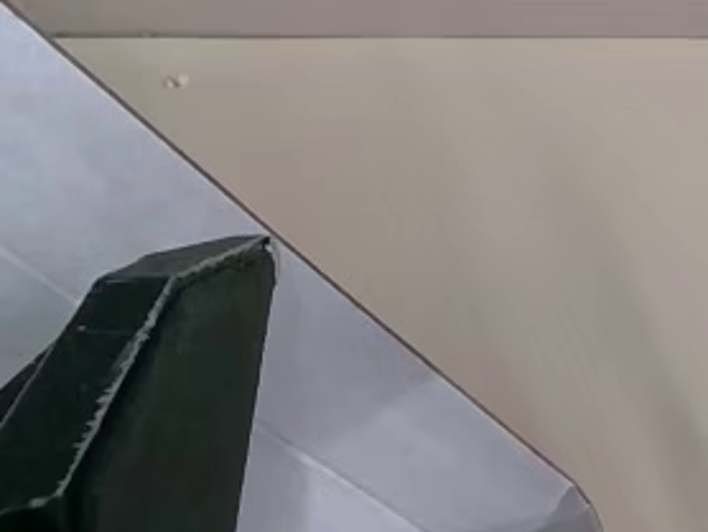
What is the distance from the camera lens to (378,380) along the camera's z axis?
12.6 cm

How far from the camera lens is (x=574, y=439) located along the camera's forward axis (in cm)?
17.5

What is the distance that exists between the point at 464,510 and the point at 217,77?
4.48 inches

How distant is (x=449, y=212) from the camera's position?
0.677 feet

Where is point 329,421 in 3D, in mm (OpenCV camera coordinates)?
(-3, 20, 134)

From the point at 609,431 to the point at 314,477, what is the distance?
0.202ft

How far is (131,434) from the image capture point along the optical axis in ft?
0.23

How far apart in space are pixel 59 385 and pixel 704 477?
134 millimetres

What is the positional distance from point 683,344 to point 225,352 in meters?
0.13

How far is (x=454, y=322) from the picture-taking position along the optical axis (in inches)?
7.40

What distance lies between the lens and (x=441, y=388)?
127 mm

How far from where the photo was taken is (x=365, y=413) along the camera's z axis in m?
0.13

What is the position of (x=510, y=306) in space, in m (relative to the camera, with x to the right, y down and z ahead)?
(0.031, 0.008, 0.193)

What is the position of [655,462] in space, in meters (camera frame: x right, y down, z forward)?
(0.054, 0.035, 0.174)

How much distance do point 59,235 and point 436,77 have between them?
5.70 inches

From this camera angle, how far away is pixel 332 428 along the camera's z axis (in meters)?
0.14

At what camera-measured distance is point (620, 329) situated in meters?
0.19

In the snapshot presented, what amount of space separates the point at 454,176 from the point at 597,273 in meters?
0.04
